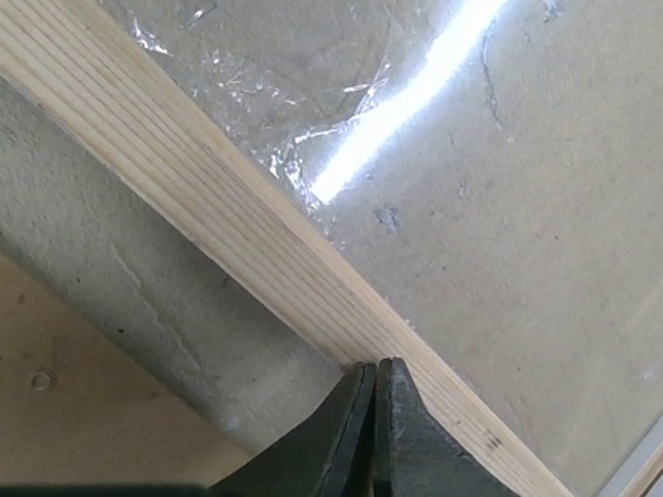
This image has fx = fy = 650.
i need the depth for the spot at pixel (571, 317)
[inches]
That's 8 in.
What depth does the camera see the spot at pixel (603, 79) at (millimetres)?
About 179 mm.
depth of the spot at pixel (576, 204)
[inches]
Roughly 7 in.
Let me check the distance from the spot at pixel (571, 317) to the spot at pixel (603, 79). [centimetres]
Close to 7 cm.
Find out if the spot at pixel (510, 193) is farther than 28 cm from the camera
No.
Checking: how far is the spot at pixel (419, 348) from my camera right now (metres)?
I'd estimate 0.16 m.
